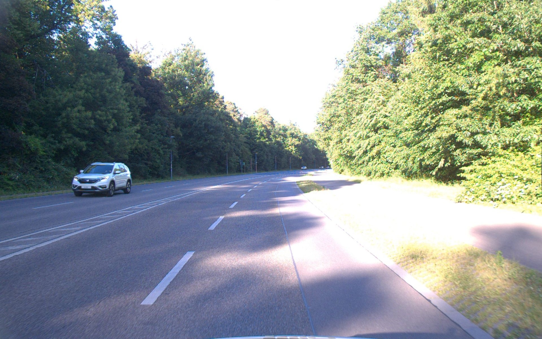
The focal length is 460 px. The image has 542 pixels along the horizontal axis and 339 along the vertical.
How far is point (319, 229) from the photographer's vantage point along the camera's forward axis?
37.1ft

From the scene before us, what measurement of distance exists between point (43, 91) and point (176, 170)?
29118 millimetres

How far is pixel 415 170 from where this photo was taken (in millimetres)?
30149

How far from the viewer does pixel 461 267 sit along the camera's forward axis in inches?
268

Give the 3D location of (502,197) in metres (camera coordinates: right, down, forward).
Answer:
(7.80, 1.02, 15.67)

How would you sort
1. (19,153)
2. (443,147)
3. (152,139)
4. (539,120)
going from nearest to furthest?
1. (539,120)
2. (443,147)
3. (19,153)
4. (152,139)

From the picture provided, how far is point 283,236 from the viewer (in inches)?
396

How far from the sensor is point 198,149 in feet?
250

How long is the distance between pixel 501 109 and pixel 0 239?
56.4ft

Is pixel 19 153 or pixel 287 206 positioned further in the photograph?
pixel 19 153

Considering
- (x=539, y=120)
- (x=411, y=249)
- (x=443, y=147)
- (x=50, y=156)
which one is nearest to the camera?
(x=411, y=249)

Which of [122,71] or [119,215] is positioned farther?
[122,71]

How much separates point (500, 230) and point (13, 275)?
31.9 ft

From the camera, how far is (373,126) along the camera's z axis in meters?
41.5

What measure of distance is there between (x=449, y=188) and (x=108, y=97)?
28.4m

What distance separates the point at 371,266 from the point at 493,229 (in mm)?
4784

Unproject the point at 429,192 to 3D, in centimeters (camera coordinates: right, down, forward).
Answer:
(771, 123, 2283)

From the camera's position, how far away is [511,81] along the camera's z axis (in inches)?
707

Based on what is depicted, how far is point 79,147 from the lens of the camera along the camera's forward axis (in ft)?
117

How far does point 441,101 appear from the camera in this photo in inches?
826

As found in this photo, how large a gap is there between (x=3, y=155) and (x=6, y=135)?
4.86ft

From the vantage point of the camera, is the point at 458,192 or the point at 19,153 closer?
the point at 458,192

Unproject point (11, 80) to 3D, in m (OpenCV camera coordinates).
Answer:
(-16.41, -5.09, 28.39)
